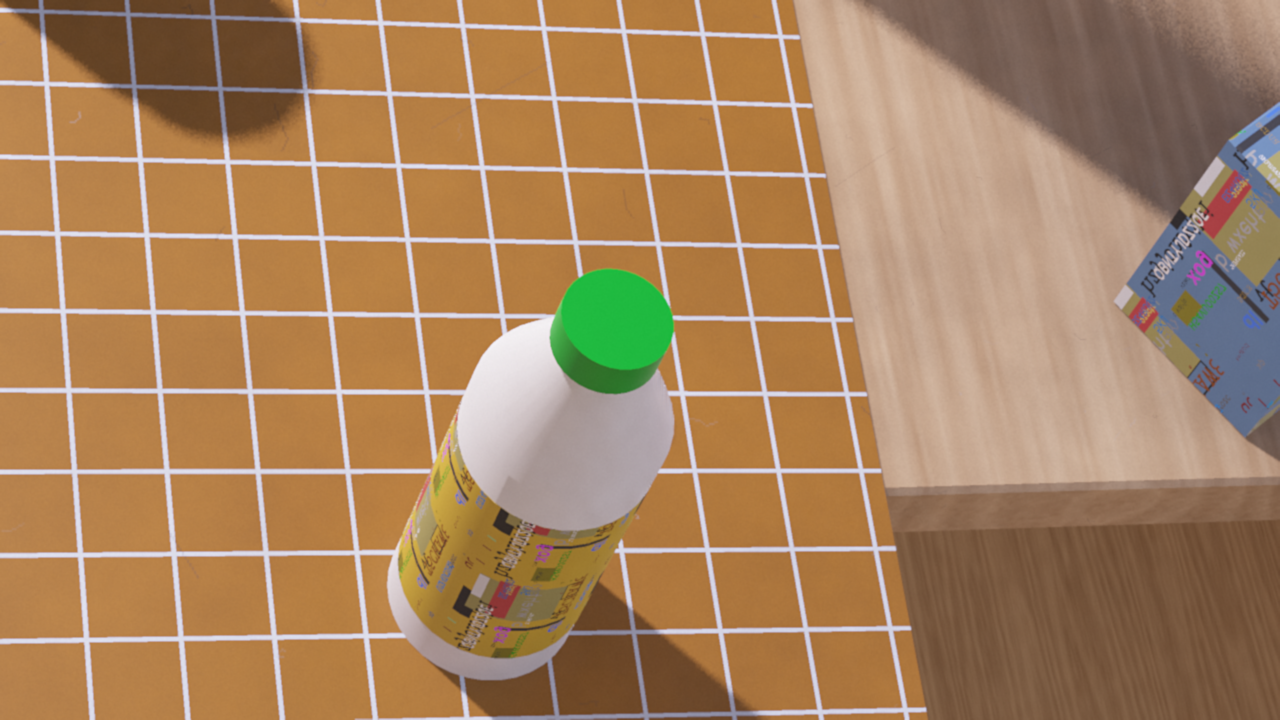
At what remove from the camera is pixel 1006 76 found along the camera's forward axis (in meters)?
1.233

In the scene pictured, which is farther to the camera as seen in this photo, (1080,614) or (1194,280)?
(1080,614)

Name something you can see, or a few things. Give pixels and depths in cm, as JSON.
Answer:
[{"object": "bottle", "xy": [537, 481], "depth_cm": 97.5}]

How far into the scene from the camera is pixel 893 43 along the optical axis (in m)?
1.227

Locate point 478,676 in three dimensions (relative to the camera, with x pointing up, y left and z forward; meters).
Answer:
(-0.091, 0.047, 1.068)

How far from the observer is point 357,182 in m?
1.145

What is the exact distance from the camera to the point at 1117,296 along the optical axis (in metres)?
1.194

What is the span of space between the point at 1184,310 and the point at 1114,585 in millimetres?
749

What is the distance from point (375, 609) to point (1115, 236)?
0.292m

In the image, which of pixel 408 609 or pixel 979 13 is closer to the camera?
pixel 408 609

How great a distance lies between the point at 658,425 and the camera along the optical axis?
982 mm

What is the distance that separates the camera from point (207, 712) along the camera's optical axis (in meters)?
1.043

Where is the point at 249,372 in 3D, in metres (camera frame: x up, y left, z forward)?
(-0.004, 0.116, 1.101)

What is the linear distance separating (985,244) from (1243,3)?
5.96 inches

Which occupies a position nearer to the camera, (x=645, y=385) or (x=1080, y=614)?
(x=645, y=385)

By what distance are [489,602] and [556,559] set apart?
3.3 centimetres

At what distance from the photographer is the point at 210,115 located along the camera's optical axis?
1.143 m

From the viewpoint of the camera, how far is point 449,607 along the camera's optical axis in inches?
41.01
